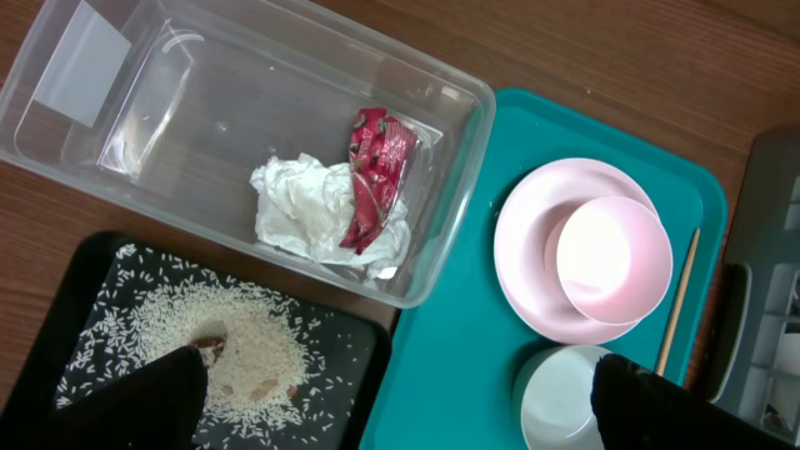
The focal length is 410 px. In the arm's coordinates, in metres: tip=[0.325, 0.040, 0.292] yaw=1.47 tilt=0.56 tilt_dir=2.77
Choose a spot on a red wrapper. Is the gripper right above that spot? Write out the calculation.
Red wrapper: pixel (381, 139)
Going straight down, the gripper lands at: (351, 292)
Offset right in the image ≈ 0.025 m
Offset up in the image ≈ 0.133 m
Image right, in the arm's axes = (cos(yaw), sin(yaw)) = (cos(1.47), sin(1.47)) = (0.101, 0.995)
Image up, in the arm's axes = (-sin(yaw), cos(yaw)) = (-0.995, 0.101)
Move = offset right * image right + offset up * image up = 0.025 * (0.101, 0.995) + 0.133 * (-0.995, 0.101) = (-0.130, 0.038) m
Target = tip + move = (0.325, 0.040) + (-0.130, 0.038) = (0.195, 0.078) m
Length of the move = sqrt((-0.130)^2 + 0.038^2) = 0.135 m
Lined up (within 0.02 m)? 0.135 >= 0.02, so no
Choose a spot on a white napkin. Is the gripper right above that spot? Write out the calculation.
White napkin: pixel (306, 208)
Going straight down, the gripper lands at: (351, 292)
Offset right in the image ≈ -0.038 m
Offset up in the image ≈ 0.070 m
Image right, in the arm's axes = (cos(yaw), sin(yaw)) = (cos(1.47), sin(1.47)) = (0.101, 0.995)
Image up, in the arm's axes = (-sin(yaw), cos(yaw)) = (-0.995, 0.101)
Move = offset right * image right + offset up * image up = -0.038 * (0.101, 0.995) + 0.070 * (-0.995, 0.101) = (-0.073, -0.031) m
Target = tip + move = (0.325, 0.040) + (-0.073, -0.031) = (0.252, 0.009) m
Length of the move = sqrt((-0.073)^2 + (-0.031)^2) = 0.079 m
Lined up (within 0.02 m)? 0.079 >= 0.02, so no
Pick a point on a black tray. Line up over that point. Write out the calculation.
Black tray: pixel (95, 266)
Going straight down, the gripper lands at: (351, 292)
Offset right in the image ≈ -0.222 m
Offset up in the image ≈ 0.019 m
Image right, in the arm's axes = (cos(yaw), sin(yaw)) = (cos(1.47), sin(1.47)) = (0.101, 0.995)
Image up, in the arm's axes = (-sin(yaw), cos(yaw)) = (-0.995, 0.101)
Move = offset right * image right + offset up * image up = -0.222 * (0.101, 0.995) + 0.019 * (-0.995, 0.101) = (-0.041, -0.219) m
Target = tip + move = (0.325, 0.040) + (-0.041, -0.219) = (0.284, -0.179) m
Length of the move = sqrt((-0.041)^2 + (-0.219)^2) = 0.223 m
Already lined up (within 0.02 m)? 0.223 >= 0.02, so no
